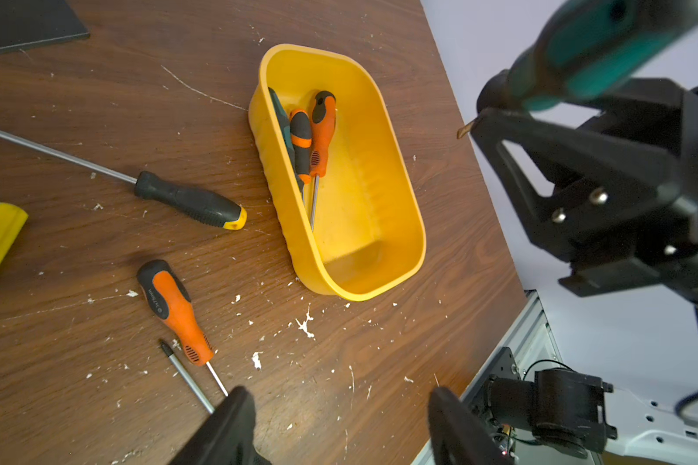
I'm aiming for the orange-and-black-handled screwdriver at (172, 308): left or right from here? Should be left.
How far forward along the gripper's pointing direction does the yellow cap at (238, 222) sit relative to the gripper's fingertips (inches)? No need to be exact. 7in more.
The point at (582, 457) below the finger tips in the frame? Yes.
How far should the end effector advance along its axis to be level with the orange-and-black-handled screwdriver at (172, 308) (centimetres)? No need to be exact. Around 11cm to go.
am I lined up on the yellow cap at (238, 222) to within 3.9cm no
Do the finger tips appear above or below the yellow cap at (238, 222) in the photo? In the photo, the finger tips are below the yellow cap at (238, 222).
